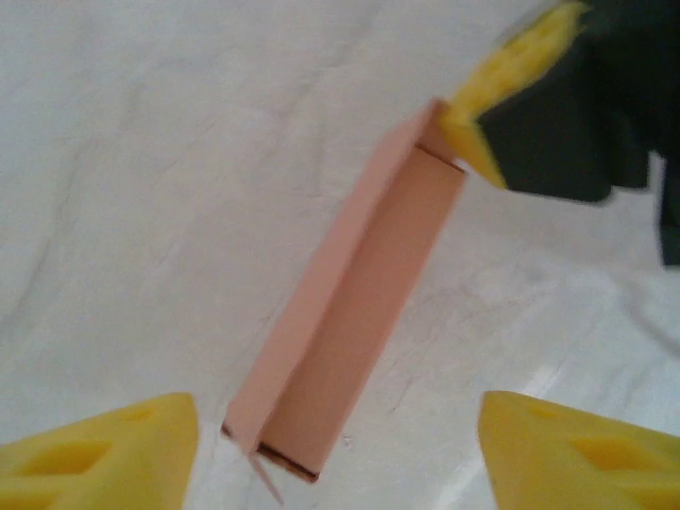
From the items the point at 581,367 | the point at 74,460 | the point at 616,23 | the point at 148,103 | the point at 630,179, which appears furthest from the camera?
the point at 148,103

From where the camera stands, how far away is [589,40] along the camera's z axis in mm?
118

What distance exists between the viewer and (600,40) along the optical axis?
4.50 inches

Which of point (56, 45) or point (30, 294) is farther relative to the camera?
point (56, 45)

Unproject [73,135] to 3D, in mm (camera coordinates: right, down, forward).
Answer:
(-186, -87, 296)

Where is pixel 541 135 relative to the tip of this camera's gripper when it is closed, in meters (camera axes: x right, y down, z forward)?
(0.068, -0.075, 0.044)

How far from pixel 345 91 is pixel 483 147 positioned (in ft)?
0.660

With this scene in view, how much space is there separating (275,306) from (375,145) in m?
0.142

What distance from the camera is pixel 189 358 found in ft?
0.858

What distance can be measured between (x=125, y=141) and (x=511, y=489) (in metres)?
0.313

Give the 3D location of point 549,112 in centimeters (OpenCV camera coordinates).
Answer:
(6.7, -4.5, 12.9)

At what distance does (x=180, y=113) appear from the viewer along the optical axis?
308mm

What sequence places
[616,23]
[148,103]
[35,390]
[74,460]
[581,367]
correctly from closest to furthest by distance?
1. [74,460]
2. [616,23]
3. [35,390]
4. [581,367]
5. [148,103]

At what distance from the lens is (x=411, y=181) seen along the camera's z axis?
188 millimetres

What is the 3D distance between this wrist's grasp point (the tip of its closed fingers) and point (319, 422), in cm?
7.3

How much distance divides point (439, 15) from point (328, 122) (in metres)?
0.146

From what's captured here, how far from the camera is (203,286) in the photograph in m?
0.275

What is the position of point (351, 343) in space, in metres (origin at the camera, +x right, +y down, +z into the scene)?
(0.007, 0.035, 0.170)

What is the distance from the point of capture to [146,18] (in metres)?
0.328

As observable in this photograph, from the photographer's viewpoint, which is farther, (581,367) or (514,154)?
(581,367)

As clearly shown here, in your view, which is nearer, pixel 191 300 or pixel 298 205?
pixel 191 300

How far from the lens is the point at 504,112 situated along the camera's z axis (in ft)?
0.444

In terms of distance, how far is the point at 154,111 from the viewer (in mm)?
307

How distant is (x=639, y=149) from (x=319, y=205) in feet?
0.646

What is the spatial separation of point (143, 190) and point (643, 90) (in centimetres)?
27.9

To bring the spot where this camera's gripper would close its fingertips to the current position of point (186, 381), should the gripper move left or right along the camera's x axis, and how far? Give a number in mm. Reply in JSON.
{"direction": "left", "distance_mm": 92}

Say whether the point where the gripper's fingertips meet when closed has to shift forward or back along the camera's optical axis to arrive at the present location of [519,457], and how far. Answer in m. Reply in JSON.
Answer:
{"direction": "back", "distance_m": 0.018}
